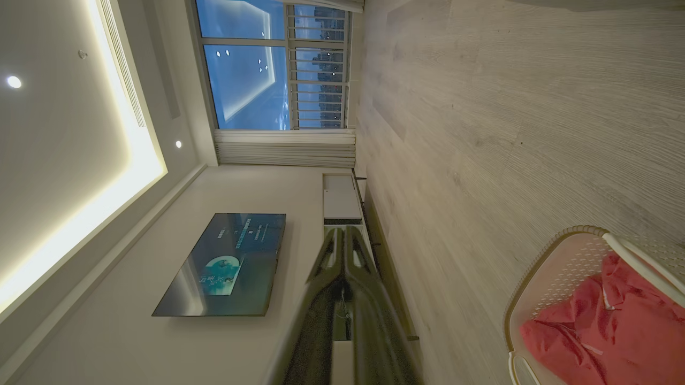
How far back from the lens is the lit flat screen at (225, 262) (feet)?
Approx. 7.1ft.

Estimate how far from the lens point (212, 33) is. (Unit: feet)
Approx. 12.9ft.

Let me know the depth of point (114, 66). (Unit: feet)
Approx. 9.5ft.

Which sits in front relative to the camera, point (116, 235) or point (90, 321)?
Point (90, 321).

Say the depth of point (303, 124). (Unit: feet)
Approx. 14.2ft.

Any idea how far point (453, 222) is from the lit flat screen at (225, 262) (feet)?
Approx. 6.0ft.

